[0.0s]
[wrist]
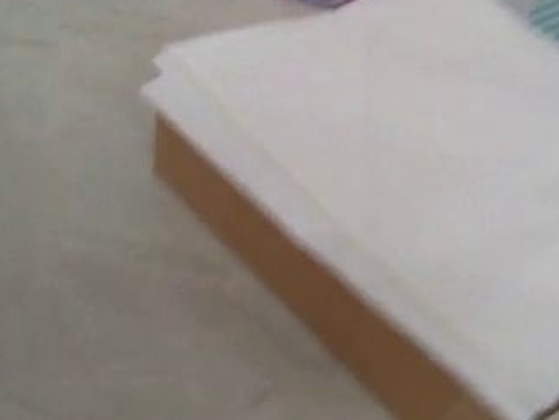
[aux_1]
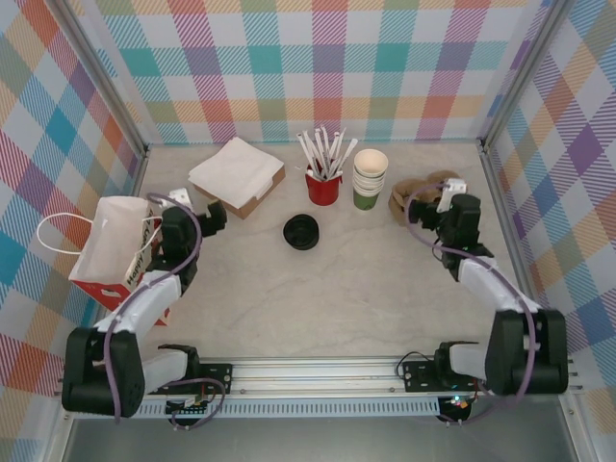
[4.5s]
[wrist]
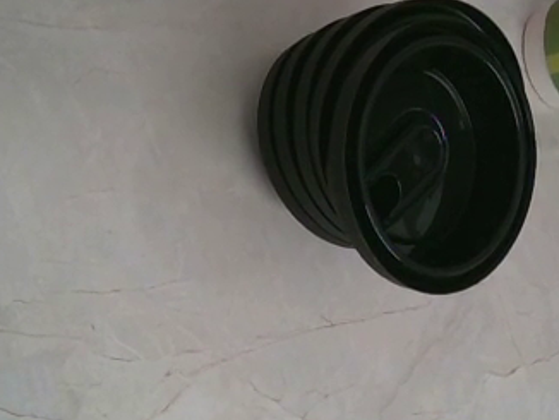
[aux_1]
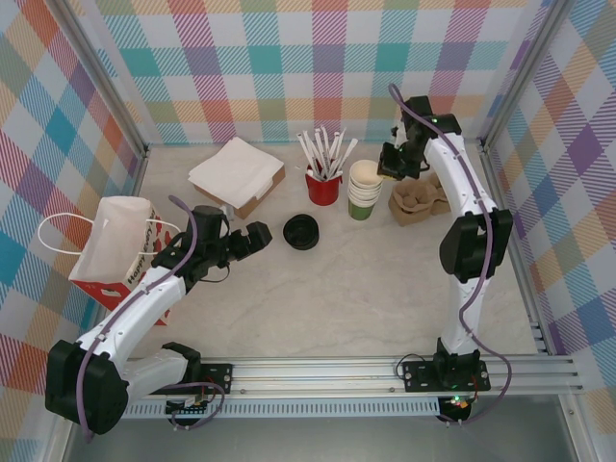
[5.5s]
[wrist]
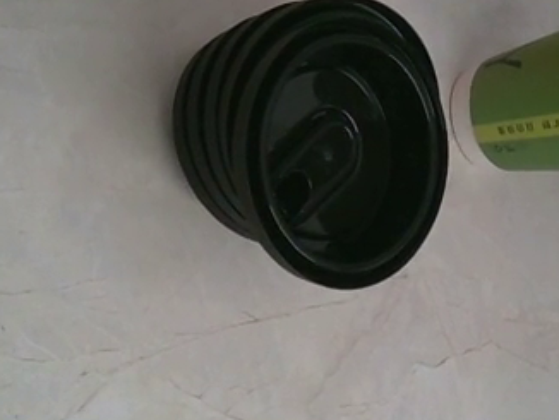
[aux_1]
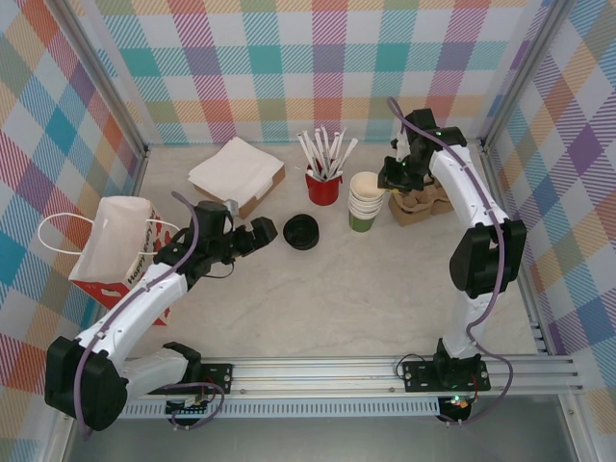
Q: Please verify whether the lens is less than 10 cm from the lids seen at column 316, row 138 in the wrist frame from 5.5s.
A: no
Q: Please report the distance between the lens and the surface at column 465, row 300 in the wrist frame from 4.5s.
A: 33.4 cm
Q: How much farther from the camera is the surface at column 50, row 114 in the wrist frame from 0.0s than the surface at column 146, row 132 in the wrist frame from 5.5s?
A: 9.5 cm
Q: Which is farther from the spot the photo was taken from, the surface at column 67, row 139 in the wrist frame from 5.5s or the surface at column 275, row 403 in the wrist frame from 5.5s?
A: the surface at column 275, row 403 in the wrist frame from 5.5s
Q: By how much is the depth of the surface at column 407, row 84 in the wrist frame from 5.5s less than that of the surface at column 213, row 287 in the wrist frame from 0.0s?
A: 5.9 cm
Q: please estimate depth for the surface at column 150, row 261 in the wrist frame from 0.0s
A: 30.7 cm
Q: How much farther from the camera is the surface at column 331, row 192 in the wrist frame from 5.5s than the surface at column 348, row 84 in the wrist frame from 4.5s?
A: 3.7 cm
